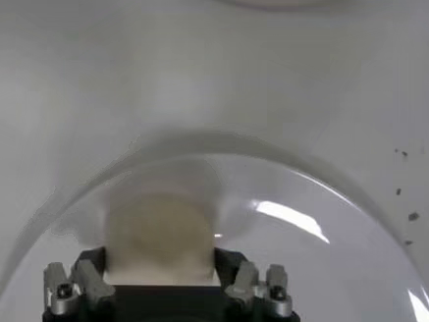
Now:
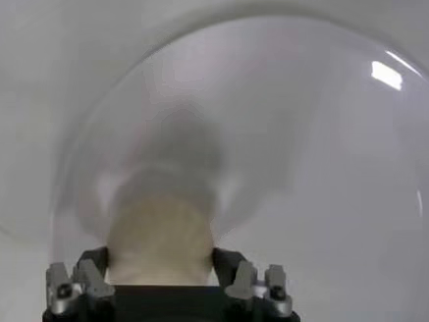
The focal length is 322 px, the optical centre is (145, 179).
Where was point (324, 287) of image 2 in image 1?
out of view
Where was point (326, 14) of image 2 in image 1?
[247, 137]
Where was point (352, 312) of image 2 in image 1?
out of view
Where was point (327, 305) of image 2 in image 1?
out of view
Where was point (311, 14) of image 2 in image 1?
[233, 138]
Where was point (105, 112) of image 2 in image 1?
[37, 251]
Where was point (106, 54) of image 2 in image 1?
[39, 191]
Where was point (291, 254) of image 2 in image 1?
out of view
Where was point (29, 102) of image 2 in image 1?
out of view
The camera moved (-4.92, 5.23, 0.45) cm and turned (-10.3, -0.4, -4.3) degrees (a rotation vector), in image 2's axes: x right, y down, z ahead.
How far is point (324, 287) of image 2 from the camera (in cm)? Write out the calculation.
Same point in image 1: out of view, so can't triangulate
Depth by eye ≈ 25.1 cm
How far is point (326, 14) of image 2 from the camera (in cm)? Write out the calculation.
Same point in image 1: (247, 137)
Lens distortion: small
Corrected for the turn = (247, 137) rotated by (10.3, 0.4, 4.3) degrees = (259, 84)
Disparity in y = 84 − 14 = 70 px
Pixels from centre = 84 − 179 = -95 px
Depth = (focal length × move down − pixels from centre × move ahead) / disparity = (322 × 5.23 − (-95) × 0.45) / 70 = (1684.06 − (-42.75)) / 70 = 1726.81 / 70 = 24.7 cm
